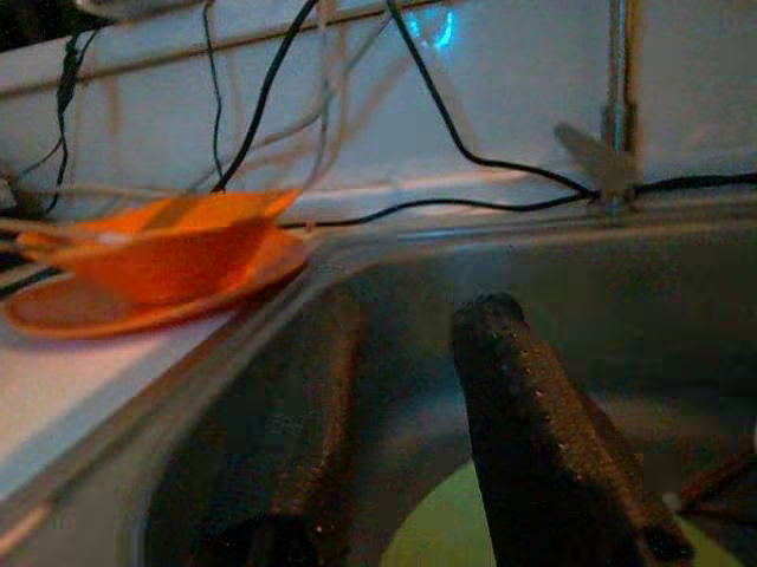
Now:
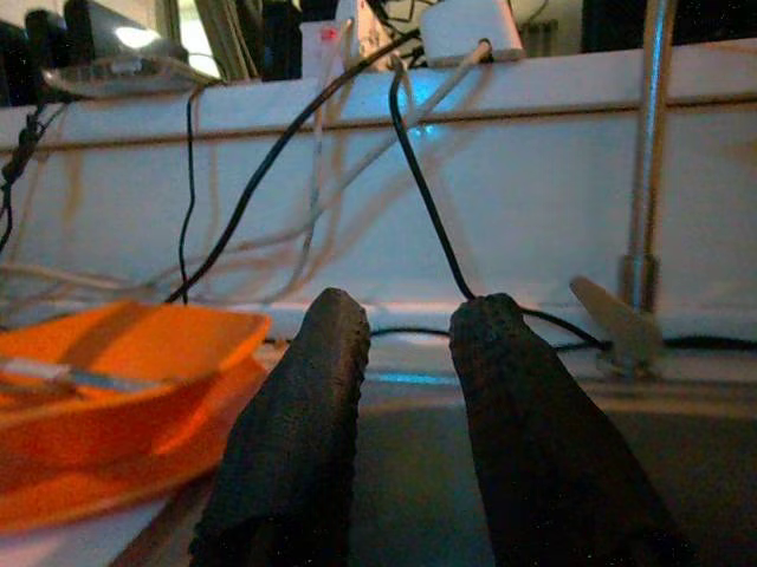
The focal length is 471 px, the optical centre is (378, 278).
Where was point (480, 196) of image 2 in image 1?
[474, 69]
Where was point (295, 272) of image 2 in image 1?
[316, 162]
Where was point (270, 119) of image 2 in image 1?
[277, 19]
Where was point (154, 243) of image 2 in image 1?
[191, 152]
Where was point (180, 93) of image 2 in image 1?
[195, 4]
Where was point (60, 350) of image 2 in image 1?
[132, 233]
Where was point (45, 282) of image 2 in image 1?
[104, 199]
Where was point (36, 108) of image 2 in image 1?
[71, 37]
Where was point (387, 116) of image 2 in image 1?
[381, 2]
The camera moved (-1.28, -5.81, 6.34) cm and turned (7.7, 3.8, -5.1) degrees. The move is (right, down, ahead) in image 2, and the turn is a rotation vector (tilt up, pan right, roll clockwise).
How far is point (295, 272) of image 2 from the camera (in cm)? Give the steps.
In image 1: (316, 162)
Lens distortion: small
With the camera's turn undone = (316, 162) rotated by (-7.7, -3.8, 5.1) degrees = (293, 220)
Parallax in y = 220 - 272 = -52 px
Pixels from centre = 220 - 278 = -58 px
Depth = (focal length * move down - pixels from centre * move ahead) / parallax = (471 * (-5.81) - (-58) * 6.34) / (-52) = (-2736.51 - (-367.72)) / (-52) = -2368.79 / (-52) = 45.6 cm
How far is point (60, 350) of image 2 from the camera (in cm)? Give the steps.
In image 1: (132, 233)
Lens distortion: small
With the camera's turn undone = (132, 233) rotated by (-7.7, -3.8, 5.1) degrees = (95, 272)
Parallax in y = 272 - 350 = -78 px
Pixels from centre = 272 - 278 = -6 px
Depth = (focal length * move down - pixels from centre * move ahead) / parallax = (471 * (-5.81) - (-6) * 6.34) / (-78) = (-2736.51 - (-38.04)) / (-78) = -2698.47 / (-78) = 34.6 cm
